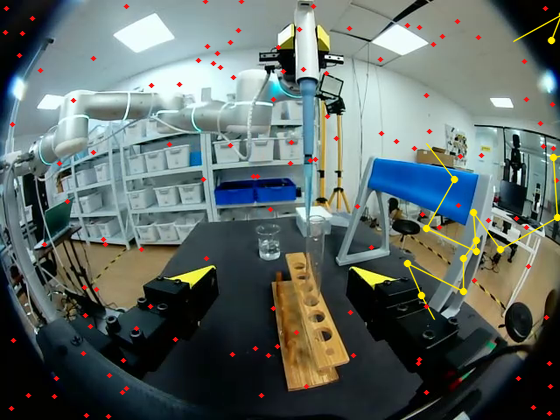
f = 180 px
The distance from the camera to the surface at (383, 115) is 2.37 m.
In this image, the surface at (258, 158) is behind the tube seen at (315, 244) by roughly 1.57 m.
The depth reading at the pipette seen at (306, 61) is 0.14 m.
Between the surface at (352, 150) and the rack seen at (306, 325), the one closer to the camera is the rack seen at (306, 325).
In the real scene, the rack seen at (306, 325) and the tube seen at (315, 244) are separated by 0.10 m, point to point.
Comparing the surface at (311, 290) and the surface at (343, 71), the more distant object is the surface at (343, 71).
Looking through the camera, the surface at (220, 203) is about 1.85 m away.
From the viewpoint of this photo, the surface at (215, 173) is 2.06 m away.
